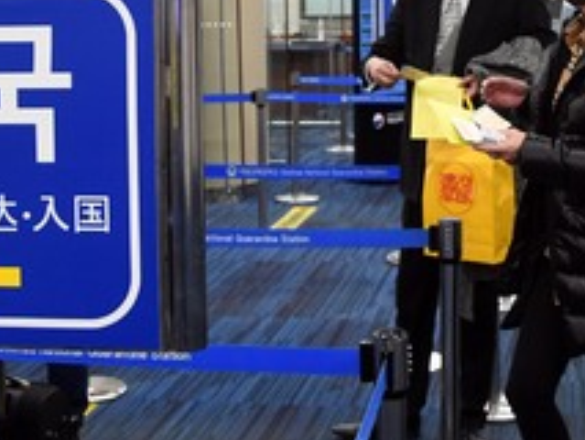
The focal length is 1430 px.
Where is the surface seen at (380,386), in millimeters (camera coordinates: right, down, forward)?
(129, 244, 2108)

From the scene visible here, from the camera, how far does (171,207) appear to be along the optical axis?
4.97 feet

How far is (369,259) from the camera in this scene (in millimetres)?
7717

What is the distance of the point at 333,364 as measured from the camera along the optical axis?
219 cm

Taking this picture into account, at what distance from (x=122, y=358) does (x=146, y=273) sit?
13.4 inches

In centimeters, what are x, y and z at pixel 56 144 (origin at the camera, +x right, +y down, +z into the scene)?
(-25, -8, 152)

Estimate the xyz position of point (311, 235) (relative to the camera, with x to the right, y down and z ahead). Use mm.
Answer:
(49, 38, 3624)

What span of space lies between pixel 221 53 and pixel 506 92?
678 cm

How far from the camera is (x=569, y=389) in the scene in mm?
5066

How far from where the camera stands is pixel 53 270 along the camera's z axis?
1.54 m

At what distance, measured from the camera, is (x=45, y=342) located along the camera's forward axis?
61.6 inches

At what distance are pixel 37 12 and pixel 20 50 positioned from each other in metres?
0.05

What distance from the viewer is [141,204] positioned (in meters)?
1.52

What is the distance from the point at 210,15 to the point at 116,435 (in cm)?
566

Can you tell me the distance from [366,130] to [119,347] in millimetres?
8391

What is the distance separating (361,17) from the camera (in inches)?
422

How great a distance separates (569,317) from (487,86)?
632mm

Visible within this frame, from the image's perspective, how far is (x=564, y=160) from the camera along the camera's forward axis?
2959mm
